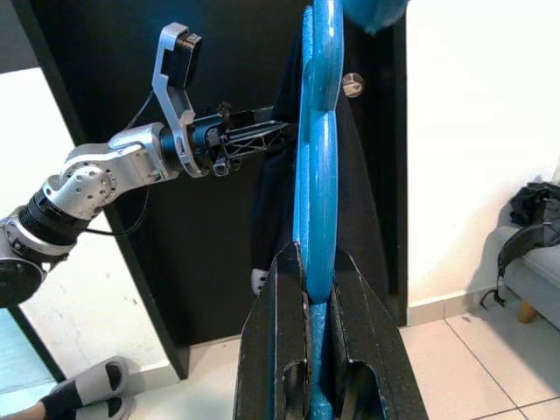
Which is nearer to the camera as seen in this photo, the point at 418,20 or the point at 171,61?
the point at 171,61

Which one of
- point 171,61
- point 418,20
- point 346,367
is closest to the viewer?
point 346,367

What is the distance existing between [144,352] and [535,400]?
3.656 ft

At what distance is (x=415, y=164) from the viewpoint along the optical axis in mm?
997

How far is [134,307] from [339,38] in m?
1.11

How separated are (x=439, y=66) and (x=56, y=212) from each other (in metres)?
0.91

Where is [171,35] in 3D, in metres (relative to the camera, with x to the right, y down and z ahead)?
(-0.093, -0.147, 0.307)

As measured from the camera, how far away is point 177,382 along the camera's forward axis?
1.18 metres

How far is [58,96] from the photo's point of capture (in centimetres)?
74.3

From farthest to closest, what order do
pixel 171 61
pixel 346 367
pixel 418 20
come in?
1. pixel 418 20
2. pixel 171 61
3. pixel 346 367

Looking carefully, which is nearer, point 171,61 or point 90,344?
point 171,61

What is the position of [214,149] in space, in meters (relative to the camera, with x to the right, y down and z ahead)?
(-0.064, -0.055, 0.349)

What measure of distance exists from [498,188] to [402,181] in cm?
30.6

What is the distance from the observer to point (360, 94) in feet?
3.36

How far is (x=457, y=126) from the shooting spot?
96.7cm

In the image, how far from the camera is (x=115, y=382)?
1.09 meters

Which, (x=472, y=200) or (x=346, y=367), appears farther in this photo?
(x=472, y=200)

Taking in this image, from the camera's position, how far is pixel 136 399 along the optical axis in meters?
1.14

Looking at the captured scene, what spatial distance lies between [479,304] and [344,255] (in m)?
1.31

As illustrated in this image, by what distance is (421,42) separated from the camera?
0.87m

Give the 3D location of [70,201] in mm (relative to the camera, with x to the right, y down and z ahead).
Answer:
(-207, -3, 350)

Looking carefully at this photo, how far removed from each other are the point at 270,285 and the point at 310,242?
13 mm

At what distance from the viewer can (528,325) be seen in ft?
3.63
